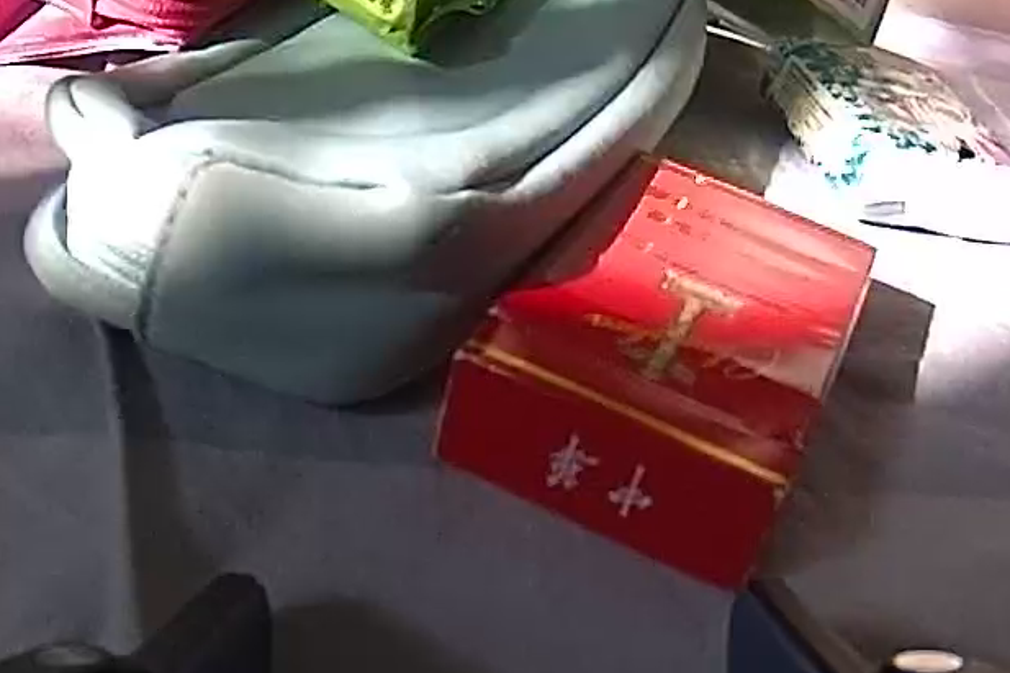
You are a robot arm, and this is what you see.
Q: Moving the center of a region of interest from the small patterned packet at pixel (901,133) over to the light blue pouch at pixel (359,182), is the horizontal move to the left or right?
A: Left
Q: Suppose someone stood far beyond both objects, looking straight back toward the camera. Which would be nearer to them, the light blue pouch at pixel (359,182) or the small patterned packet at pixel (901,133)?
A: The small patterned packet
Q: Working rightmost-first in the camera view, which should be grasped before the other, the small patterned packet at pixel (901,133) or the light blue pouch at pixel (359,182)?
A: The small patterned packet
